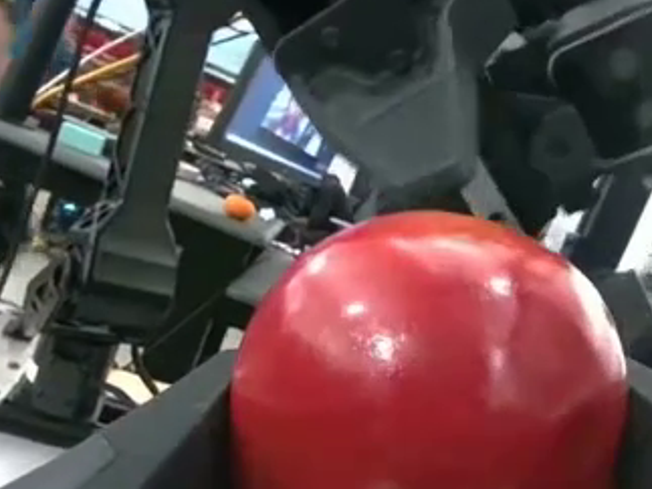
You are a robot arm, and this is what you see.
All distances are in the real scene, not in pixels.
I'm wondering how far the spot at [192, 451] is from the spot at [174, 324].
Roughly 0.854 m.
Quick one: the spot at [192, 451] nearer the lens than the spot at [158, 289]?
Yes.
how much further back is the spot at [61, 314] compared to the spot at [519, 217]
Roughly 0.249 m.
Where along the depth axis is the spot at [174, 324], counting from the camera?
Roughly 0.906 m.
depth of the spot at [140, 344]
Roughly 0.501 m.
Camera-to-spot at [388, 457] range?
Roughly 0.079 m.
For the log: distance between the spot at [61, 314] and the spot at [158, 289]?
Roughly 0.068 m.
